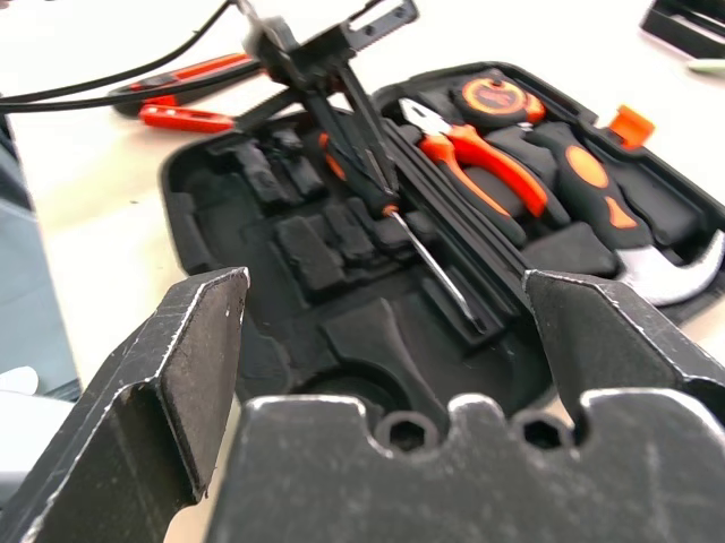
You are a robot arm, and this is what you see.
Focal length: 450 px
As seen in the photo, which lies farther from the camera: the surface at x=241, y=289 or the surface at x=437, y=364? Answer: surface at x=437, y=364
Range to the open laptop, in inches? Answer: Not in view.
